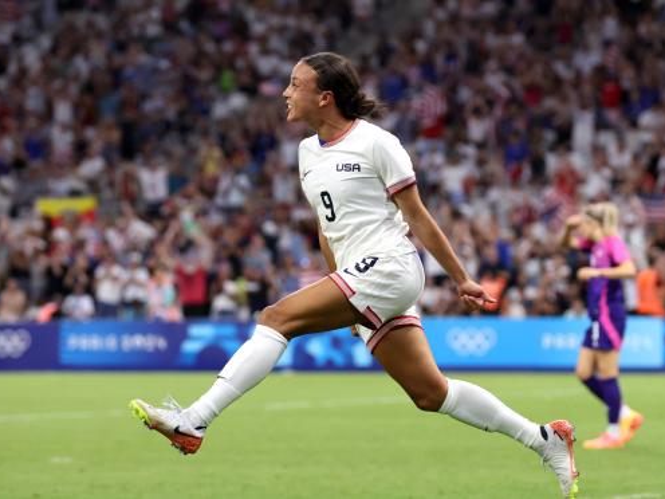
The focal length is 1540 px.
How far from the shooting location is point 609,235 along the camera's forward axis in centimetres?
1425

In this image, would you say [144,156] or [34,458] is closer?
[34,458]

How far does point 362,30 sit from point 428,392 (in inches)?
1102

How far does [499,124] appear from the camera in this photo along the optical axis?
31.7 meters

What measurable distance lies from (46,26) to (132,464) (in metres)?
27.1

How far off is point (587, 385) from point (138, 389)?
9.62 meters

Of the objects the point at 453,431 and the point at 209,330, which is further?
the point at 209,330

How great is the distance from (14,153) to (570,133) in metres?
12.4

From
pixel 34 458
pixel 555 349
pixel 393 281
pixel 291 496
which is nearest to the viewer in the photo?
pixel 393 281

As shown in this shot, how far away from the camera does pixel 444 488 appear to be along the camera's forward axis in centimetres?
1060

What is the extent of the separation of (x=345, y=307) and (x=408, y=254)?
0.46 m

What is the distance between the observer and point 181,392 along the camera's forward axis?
69.2 feet

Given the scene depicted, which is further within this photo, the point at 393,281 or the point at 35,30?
the point at 35,30

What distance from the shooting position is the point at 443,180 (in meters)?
30.4

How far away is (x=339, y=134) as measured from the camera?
837 centimetres

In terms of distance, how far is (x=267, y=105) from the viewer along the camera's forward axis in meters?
34.0

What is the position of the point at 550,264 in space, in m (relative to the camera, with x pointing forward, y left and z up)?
(26.90, -3.81, -0.27)

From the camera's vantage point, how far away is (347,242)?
8.25 m

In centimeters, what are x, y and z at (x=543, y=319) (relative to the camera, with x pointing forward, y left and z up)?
(2588, -355, -118)

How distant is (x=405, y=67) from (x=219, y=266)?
24.5ft

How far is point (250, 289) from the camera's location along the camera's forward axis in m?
27.7

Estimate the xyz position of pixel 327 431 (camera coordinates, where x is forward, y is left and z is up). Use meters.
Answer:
(15.53, 0.05, -1.83)

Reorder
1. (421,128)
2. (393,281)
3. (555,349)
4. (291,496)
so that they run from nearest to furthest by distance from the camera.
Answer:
(393,281)
(291,496)
(555,349)
(421,128)
